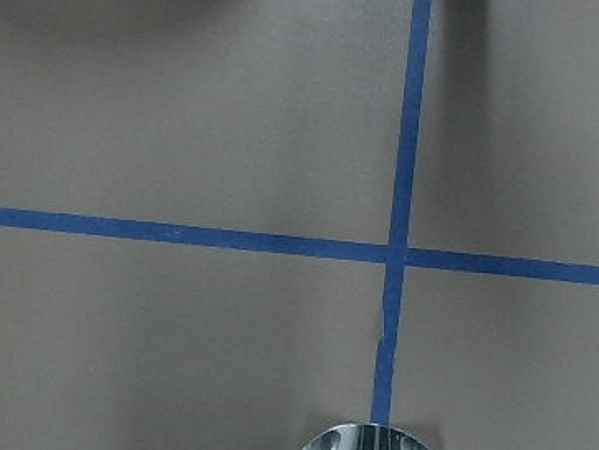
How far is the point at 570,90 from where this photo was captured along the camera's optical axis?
1.365 ft

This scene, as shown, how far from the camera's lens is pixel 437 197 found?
0.411 metres

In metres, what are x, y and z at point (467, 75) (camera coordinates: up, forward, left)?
(0.084, 0.423, -0.094)

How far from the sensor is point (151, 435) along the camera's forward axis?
0.402 m

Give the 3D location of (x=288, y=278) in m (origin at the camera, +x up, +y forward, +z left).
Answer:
(-0.029, 0.411, 0.006)

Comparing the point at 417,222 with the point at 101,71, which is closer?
the point at 417,222

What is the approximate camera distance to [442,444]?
0.388 metres

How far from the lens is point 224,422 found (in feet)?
1.312

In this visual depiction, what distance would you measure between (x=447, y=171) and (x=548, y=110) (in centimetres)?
6.6

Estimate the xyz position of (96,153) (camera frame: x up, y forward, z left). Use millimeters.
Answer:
(39, 433, 110)

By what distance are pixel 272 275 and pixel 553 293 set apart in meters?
0.151

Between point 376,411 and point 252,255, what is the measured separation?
10.6 cm

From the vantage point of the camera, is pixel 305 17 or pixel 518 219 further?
pixel 305 17

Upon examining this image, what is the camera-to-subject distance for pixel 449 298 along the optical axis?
1.316ft

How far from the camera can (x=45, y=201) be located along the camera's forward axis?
430 millimetres

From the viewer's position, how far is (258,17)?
1.441ft

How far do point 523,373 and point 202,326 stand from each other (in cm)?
17.1

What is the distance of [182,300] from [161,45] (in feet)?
0.471

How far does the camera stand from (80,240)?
1.392 ft

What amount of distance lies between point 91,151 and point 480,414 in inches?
9.95

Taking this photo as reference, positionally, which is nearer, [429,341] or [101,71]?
[429,341]
